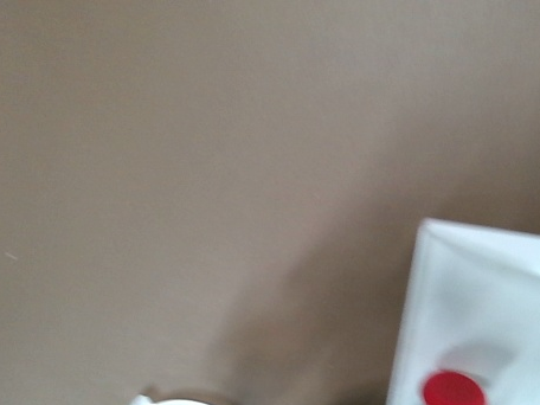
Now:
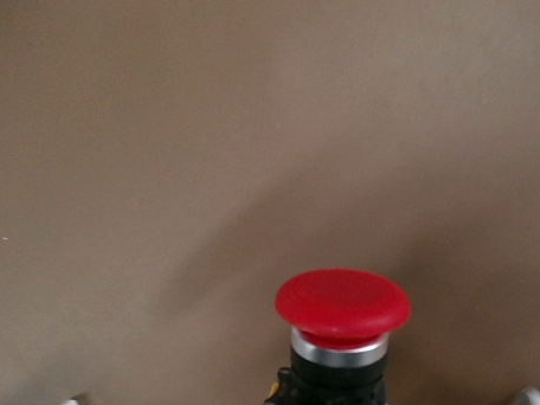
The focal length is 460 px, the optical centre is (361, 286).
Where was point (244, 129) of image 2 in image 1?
[177, 26]
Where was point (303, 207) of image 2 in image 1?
[274, 88]
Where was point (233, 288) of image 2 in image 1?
[241, 213]
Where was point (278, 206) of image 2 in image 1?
[248, 99]
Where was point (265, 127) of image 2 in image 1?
[197, 11]
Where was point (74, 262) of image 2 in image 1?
[83, 254]
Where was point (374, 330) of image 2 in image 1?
moved
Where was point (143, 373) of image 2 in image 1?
[195, 342]
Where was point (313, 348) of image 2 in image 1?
moved
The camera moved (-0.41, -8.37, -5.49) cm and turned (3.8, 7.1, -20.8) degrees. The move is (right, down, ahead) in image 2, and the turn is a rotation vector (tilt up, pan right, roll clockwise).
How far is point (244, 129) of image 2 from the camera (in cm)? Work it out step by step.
Match in image 1: (177, 26)
Lens distortion: small
With the camera's turn undone = (177, 26) rotated by (-3.8, -7.1, 20.8) degrees = (220, -4)
Disparity in y = -4 − 129 = -133 px
Pixels from centre = -4 − 286 = -290 px
Depth = (focal length × move down − pixels from centre × move ahead) / disparity = (460 × (-8.37) − (-290) × (-5.49)) / (-133) = (-3850.2 − 1592.1) / (-133) = -5442.3 / (-133) = 40.9 cm
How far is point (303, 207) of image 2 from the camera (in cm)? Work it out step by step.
Match in image 1: (274, 88)
Lens distortion: small
With the camera's turn undone = (274, 88) rotated by (-3.8, -7.1, 20.8) degrees = (289, 91)
Disparity in y = 91 − 207 = -116 px
Pixels from centre = 91 − 286 = -195 px
Depth = (focal length × move down − pixels from centre × move ahead) / disparity = (460 × (-8.37) − (-195) × (-5.49)) / (-116) = (-3850.2 − 1070.55) / (-116) = -4920.75 / (-116) = 42.4 cm
